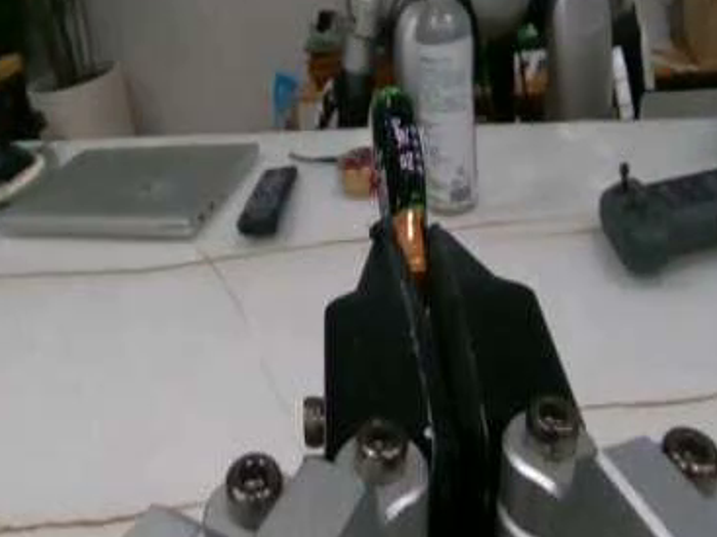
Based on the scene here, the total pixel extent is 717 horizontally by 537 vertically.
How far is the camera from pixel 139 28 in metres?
2.81

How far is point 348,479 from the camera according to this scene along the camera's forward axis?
0.08 metres

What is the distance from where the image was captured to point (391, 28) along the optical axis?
981 millimetres

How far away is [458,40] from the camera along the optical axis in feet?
2.00

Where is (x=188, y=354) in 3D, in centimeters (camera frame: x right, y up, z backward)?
(-15.2, -5.7, -56.1)

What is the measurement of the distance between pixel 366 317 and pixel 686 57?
7.305 feet

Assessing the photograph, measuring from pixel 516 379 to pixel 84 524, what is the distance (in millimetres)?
418

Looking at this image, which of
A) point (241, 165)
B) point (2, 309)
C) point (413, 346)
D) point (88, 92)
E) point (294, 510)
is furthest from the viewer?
point (88, 92)

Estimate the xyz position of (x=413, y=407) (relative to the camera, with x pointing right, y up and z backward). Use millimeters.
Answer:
(8, -16, -97)

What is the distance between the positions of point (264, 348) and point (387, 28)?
563 millimetres

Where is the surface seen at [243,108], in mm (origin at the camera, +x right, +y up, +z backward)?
(-512, 536, -2792)

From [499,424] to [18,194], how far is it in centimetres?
97.7

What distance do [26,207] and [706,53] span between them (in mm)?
1903

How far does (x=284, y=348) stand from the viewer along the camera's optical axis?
0.55 meters

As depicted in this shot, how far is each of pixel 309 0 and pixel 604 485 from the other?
260.8 centimetres

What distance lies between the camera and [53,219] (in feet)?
2.57

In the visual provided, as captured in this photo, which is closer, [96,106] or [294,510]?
[294,510]

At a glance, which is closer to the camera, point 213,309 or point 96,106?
point 213,309

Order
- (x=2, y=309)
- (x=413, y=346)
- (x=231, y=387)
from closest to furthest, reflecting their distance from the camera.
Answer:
(x=413, y=346), (x=231, y=387), (x=2, y=309)

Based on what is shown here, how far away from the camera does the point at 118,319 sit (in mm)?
622

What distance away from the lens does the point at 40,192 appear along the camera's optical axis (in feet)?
2.79

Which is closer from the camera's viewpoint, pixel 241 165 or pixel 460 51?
pixel 460 51

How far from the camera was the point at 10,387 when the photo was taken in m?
0.57
